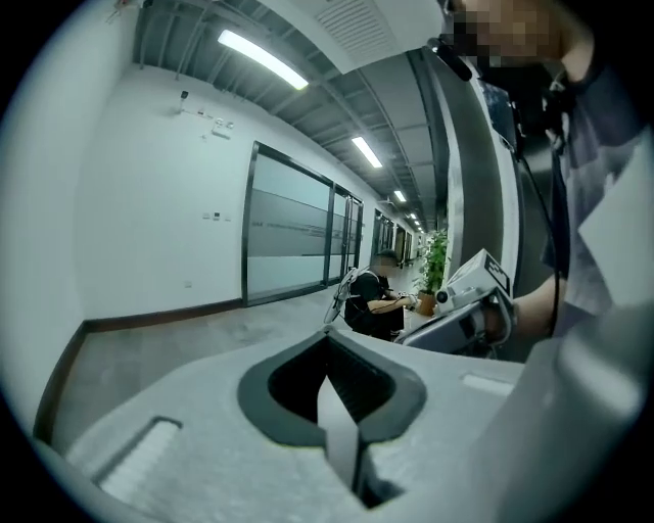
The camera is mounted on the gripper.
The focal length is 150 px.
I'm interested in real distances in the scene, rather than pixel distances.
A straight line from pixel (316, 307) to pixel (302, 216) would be 1.72 meters long.
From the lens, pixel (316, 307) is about 2.47 meters away.
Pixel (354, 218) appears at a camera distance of 4.38 meters.
